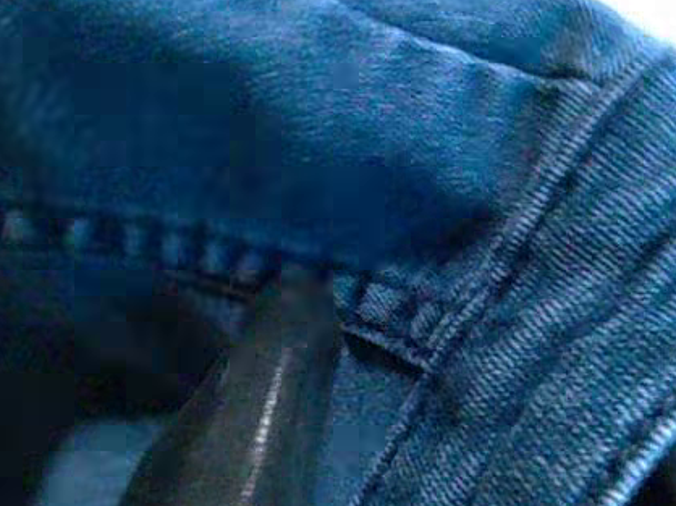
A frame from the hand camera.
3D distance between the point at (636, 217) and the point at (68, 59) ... 3.1 inches
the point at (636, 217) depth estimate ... 3.0 inches
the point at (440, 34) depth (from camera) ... 3.9 inches
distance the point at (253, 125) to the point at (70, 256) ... 1.4 inches
